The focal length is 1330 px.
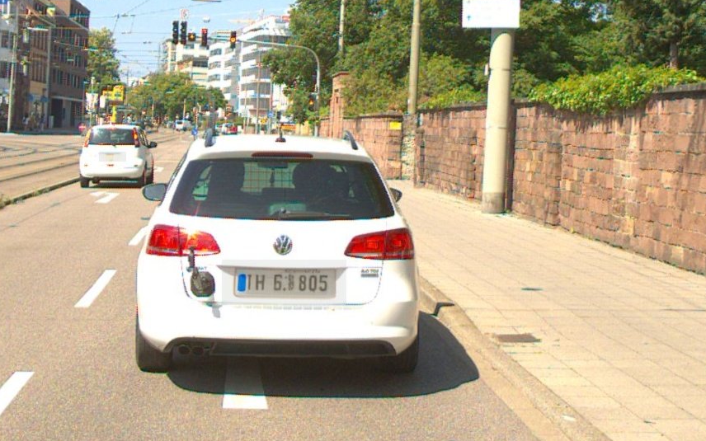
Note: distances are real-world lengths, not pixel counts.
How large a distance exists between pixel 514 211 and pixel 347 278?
16.0m

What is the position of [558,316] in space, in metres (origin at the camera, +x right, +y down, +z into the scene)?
(1.61, 0.72, 10.66)

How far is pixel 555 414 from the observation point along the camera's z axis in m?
7.32

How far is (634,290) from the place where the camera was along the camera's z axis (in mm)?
12250

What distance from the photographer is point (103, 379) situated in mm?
7915

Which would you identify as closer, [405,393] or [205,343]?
[205,343]

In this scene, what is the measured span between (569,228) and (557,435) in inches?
491

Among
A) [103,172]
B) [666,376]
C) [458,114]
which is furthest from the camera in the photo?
[103,172]

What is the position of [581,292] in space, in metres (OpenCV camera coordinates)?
(2.00, 0.59, 11.91)

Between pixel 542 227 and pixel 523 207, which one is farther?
pixel 523 207

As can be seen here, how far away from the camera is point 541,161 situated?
2194 cm

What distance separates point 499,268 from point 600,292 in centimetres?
211

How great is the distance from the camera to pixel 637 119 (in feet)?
54.9

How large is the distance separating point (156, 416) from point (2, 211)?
1573cm

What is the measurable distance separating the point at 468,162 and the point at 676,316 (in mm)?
18051

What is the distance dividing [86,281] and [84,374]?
4817 mm

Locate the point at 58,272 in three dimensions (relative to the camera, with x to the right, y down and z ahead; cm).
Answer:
(-302, 51, 1359)

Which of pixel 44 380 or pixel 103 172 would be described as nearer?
pixel 44 380

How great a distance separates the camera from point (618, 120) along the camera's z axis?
57.8ft

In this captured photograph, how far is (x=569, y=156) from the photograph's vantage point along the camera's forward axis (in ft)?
66.7

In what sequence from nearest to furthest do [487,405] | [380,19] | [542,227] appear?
1. [487,405]
2. [542,227]
3. [380,19]

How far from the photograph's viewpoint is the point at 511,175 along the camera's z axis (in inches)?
956

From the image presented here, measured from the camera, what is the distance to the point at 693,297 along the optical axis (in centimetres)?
1193
